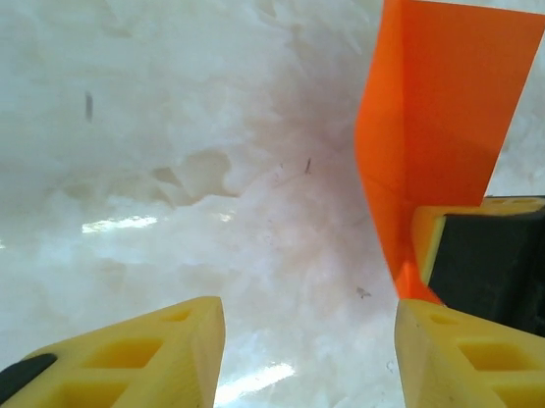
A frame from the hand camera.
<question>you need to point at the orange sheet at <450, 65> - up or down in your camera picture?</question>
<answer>Looks like up.</answer>
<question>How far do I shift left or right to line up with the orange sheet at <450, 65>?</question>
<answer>Maybe 6.1 cm to the right.</answer>
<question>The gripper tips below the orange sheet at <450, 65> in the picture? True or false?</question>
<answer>True.</answer>
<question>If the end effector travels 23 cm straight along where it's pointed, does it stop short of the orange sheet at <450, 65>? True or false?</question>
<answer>false</answer>
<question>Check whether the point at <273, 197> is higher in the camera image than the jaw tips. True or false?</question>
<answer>True.</answer>
